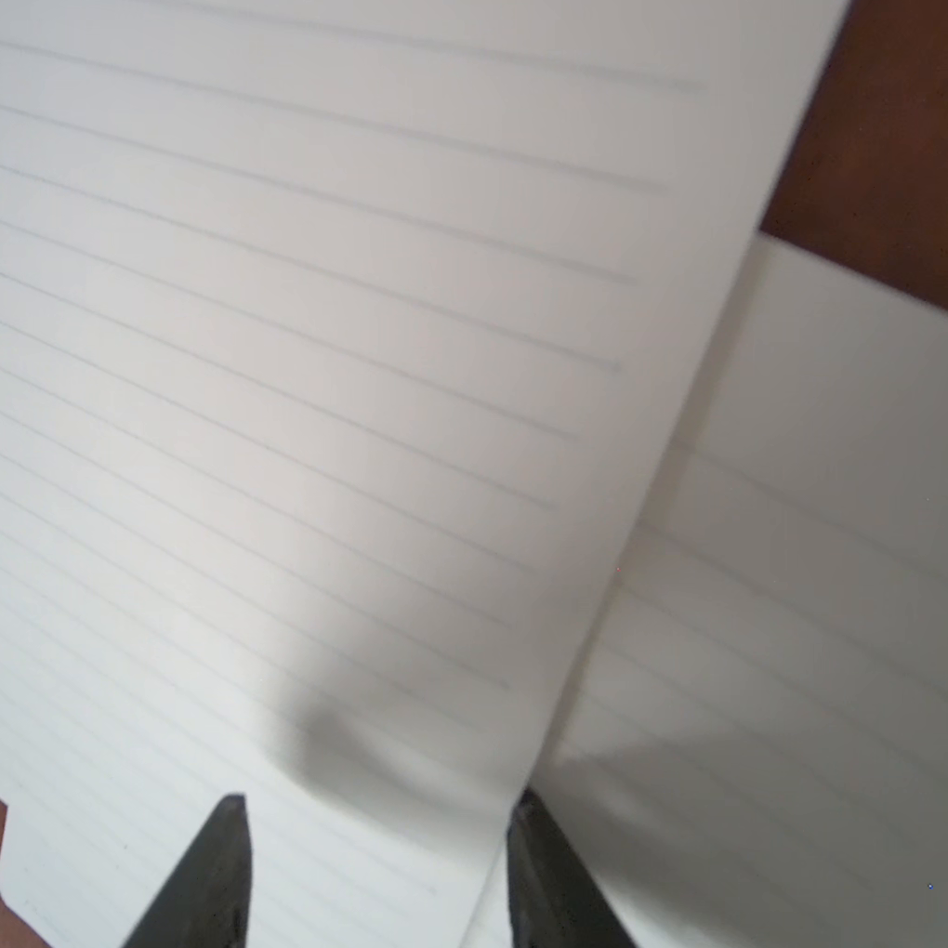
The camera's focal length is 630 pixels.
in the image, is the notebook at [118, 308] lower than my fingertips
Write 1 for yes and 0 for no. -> 0
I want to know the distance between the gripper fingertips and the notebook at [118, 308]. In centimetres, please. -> 8.6 centimeters
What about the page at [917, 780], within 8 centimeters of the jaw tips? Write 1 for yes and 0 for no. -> 1
